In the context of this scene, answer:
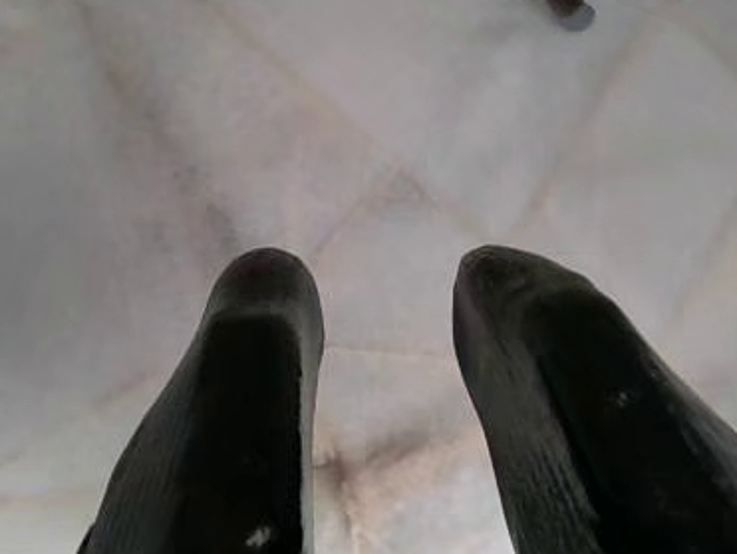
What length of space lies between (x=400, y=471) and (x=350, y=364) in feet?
0.306

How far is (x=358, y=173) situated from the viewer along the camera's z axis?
66.9cm

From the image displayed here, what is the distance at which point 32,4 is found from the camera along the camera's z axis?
641mm

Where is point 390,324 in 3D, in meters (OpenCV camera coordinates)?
(0.017, 0.039, 0.663)

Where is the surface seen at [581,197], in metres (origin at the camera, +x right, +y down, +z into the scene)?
(0.180, -0.068, 0.693)

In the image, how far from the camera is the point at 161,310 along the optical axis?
63.8 centimetres

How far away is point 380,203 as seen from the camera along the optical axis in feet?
2.198

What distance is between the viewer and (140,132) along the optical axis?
0.646m

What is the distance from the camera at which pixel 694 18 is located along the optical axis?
0.740m

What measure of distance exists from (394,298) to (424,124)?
151mm

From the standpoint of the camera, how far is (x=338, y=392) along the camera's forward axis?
0.654 metres

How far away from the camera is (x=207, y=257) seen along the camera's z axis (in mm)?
647

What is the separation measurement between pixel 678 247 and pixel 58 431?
0.535m

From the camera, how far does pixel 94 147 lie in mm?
640

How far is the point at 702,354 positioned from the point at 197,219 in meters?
0.436

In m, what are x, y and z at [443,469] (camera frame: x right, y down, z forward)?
(0.060, 0.154, 0.659)

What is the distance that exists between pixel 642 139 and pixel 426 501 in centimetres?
35.8

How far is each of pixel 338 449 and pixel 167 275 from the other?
0.645ft
